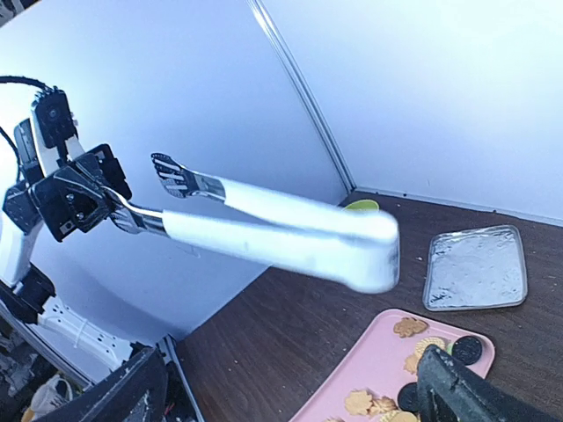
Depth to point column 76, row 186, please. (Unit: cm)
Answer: approx. 21.7 centimetres
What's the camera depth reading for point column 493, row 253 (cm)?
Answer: approx. 45.8 centimetres
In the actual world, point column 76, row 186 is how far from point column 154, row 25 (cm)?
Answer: approx. 59.3 centimetres
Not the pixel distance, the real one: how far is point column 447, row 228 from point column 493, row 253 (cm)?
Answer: approx. 13.8 centimetres
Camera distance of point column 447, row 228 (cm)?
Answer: approx. 58.5 centimetres
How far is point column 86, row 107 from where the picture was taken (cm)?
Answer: approx. 55.3 centimetres
